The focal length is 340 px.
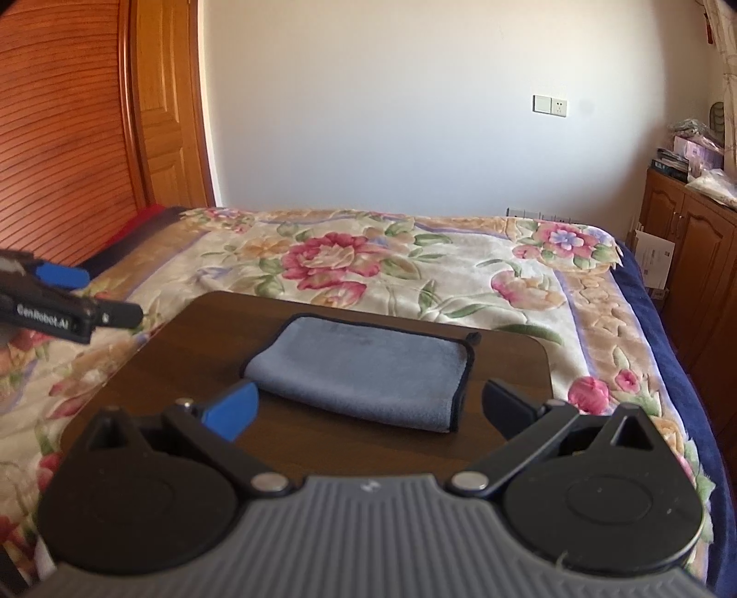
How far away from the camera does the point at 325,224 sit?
973 mm

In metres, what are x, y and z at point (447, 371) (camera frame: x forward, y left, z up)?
(0.446, -0.102, -0.092)

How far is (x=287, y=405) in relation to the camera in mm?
414

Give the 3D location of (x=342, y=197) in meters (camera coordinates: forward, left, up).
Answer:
(1.772, 0.158, 0.571)

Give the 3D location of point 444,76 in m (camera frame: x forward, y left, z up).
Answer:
(1.305, -0.340, 1.056)

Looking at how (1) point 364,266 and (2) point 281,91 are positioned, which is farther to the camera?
(2) point 281,91

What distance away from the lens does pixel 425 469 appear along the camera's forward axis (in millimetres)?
333

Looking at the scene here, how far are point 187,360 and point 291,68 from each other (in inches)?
64.55

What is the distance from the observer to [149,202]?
0.942m

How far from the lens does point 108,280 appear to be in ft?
2.218

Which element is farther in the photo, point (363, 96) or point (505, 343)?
point (363, 96)

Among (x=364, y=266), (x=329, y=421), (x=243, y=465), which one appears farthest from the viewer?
(x=364, y=266)

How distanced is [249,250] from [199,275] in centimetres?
16.9

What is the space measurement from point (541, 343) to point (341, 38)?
1647 mm

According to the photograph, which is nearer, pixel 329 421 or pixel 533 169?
pixel 329 421

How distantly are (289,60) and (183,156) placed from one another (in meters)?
0.796

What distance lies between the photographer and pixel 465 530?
4.4 cm

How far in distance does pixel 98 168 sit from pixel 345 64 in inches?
48.57

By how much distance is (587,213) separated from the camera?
142.9 cm

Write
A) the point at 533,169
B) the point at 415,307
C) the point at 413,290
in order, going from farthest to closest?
the point at 533,169 → the point at 413,290 → the point at 415,307

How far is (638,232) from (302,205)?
1747mm

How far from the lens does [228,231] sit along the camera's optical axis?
0.967 meters

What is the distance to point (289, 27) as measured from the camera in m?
1.314
